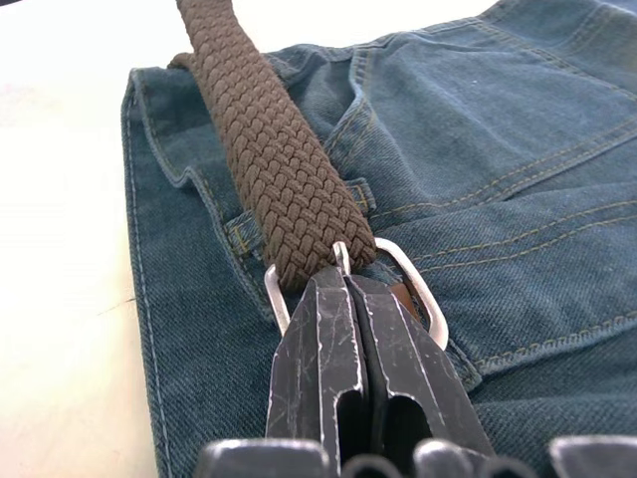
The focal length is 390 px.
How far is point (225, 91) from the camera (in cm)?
14.5
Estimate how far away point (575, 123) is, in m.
0.19
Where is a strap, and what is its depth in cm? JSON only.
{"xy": [304, 206], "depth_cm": 11.3}
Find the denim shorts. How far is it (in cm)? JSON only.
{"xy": [479, 134], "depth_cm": 18.3}
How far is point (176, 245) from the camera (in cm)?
13.6
